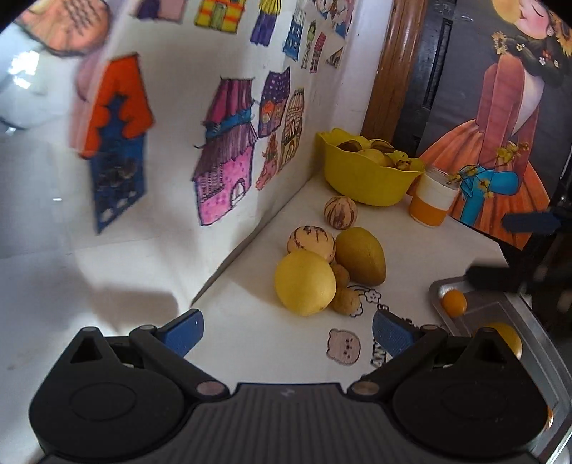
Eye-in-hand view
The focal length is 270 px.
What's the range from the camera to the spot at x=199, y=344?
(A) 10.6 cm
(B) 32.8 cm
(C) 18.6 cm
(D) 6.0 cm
(C) 18.6 cm
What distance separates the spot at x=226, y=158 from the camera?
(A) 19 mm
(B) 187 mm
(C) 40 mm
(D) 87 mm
(B) 187 mm
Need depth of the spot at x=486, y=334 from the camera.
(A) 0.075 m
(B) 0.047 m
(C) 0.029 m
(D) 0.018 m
(A) 0.075 m
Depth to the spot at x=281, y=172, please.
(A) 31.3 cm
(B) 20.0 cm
(A) 31.3 cm
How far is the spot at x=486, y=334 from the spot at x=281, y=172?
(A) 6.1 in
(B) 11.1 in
(B) 11.1 in
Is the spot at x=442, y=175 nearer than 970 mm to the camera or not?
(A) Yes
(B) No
(A) Yes
